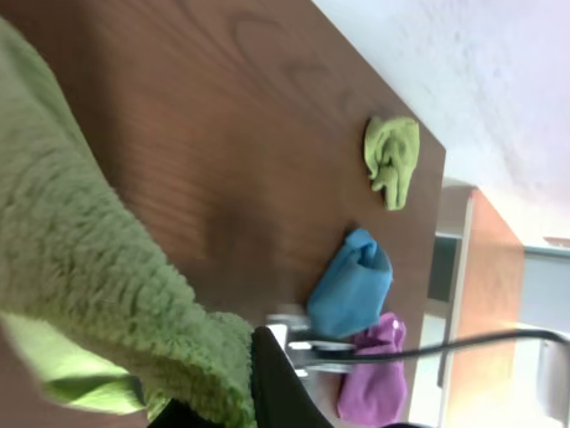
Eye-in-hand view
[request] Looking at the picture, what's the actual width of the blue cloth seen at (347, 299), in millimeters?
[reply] 90 mm.
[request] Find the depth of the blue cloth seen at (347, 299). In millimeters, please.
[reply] 550 mm.
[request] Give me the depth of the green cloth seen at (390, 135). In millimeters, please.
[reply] 658 mm.
